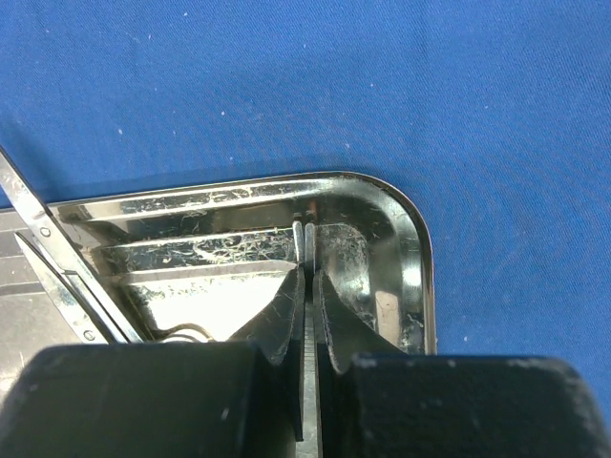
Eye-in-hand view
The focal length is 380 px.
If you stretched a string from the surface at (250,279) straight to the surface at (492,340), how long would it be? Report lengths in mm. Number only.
104
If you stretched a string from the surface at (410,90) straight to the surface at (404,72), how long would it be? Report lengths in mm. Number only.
6
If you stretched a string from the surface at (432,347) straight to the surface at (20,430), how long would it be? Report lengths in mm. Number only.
147
